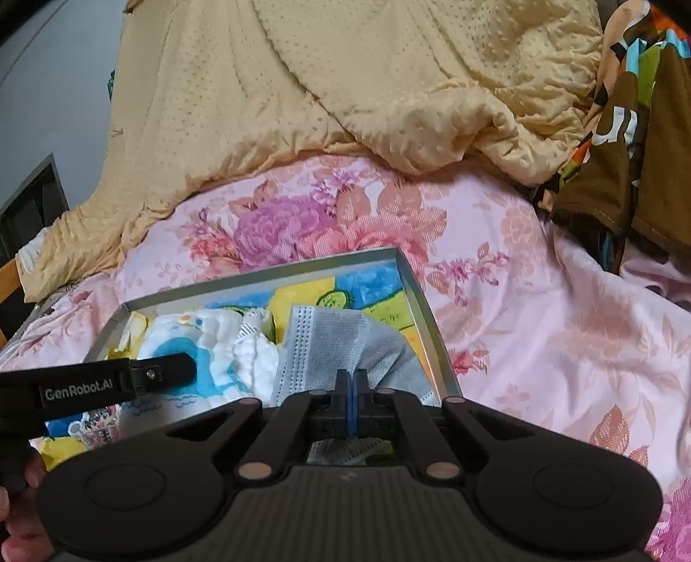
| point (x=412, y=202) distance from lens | 0.361 m |
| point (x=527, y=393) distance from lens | 0.210 m |
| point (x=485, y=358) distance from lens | 0.246 m |
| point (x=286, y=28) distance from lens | 0.465 m |
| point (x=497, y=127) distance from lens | 0.298 m |
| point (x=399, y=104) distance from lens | 0.324 m |
